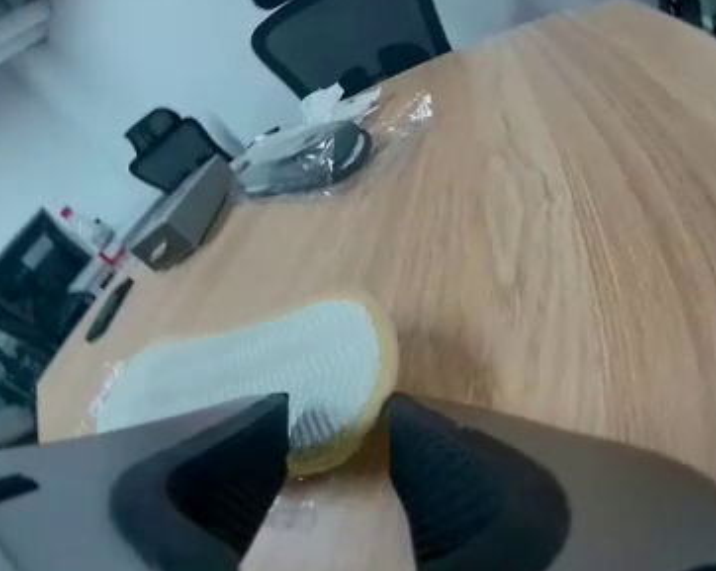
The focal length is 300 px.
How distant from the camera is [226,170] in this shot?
1.785ft

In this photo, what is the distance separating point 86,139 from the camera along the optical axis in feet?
6.005

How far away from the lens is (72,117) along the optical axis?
1704 millimetres

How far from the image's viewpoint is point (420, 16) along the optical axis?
63.6 centimetres

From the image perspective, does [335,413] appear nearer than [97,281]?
Yes

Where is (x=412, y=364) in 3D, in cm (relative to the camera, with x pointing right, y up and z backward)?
(2.6, -3.7, -14.0)

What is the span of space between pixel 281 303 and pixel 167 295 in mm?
258

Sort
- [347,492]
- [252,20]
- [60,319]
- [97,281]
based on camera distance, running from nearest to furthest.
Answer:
[347,492] < [252,20] < [97,281] < [60,319]

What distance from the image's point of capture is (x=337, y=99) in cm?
38.8

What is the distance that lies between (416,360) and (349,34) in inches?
36.00

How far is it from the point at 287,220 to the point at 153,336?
0.709ft

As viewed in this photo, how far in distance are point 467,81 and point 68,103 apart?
10.433 ft

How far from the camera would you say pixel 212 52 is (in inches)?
47.22

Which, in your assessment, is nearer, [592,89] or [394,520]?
[394,520]

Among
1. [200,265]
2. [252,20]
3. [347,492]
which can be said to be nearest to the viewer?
[347,492]

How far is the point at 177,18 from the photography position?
1048mm

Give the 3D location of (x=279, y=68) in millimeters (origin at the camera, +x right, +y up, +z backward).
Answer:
(-224, 641, -733)

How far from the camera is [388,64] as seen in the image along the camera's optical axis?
2.348ft

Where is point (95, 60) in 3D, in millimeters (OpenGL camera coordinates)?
(-1805, 1534, -1282)

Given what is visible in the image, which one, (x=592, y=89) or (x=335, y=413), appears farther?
(x=592, y=89)

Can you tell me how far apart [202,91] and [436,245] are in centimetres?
191.6

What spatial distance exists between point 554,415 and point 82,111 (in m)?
3.189

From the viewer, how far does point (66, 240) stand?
1841mm
